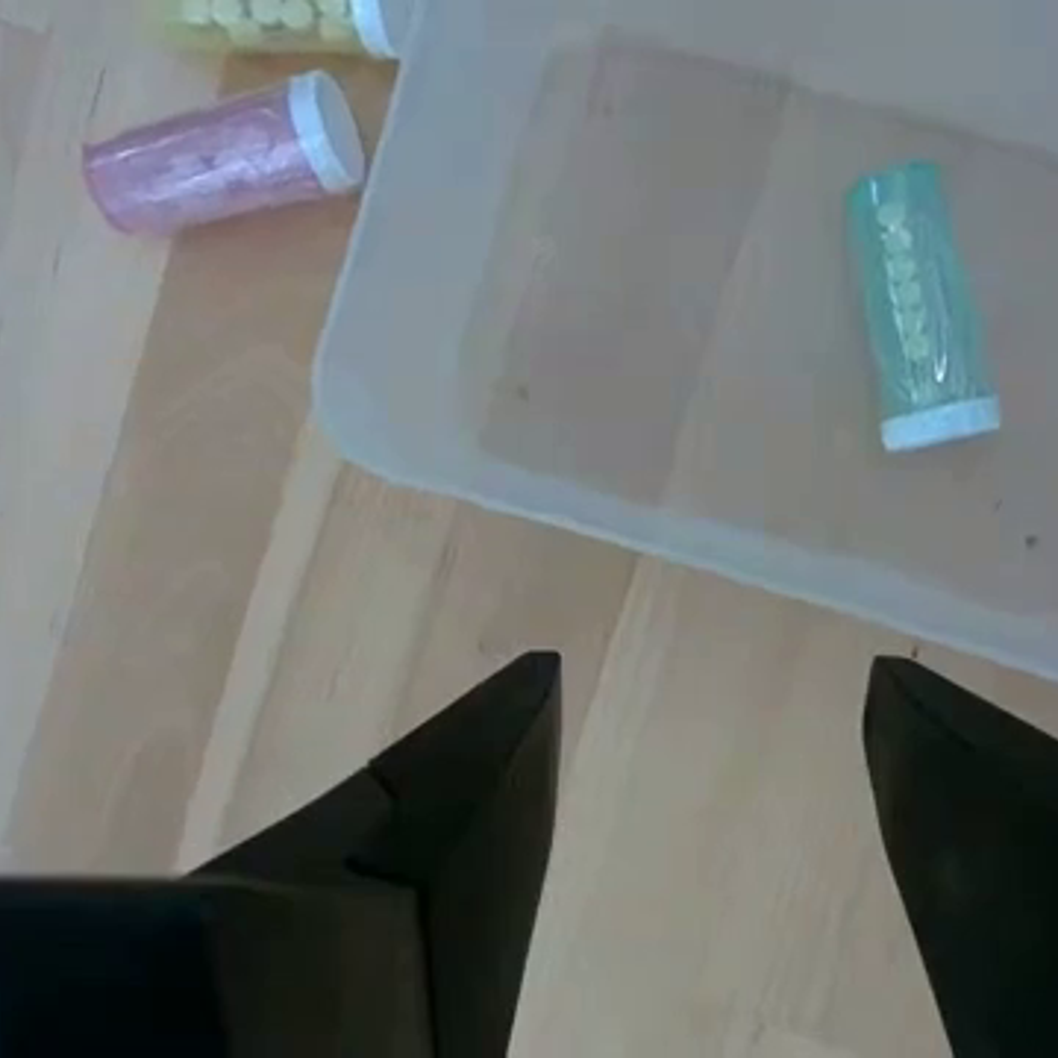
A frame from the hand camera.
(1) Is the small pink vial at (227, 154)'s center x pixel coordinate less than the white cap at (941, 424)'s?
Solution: yes
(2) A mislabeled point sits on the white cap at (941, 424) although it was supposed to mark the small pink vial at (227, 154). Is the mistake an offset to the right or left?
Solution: right
